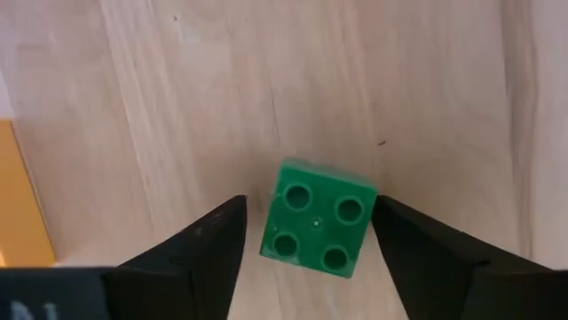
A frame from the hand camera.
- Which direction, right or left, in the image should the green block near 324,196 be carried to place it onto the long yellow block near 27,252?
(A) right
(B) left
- B
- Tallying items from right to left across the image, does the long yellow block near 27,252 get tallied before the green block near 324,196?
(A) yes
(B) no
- B
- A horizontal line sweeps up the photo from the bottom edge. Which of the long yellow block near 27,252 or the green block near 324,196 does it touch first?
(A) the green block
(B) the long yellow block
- B
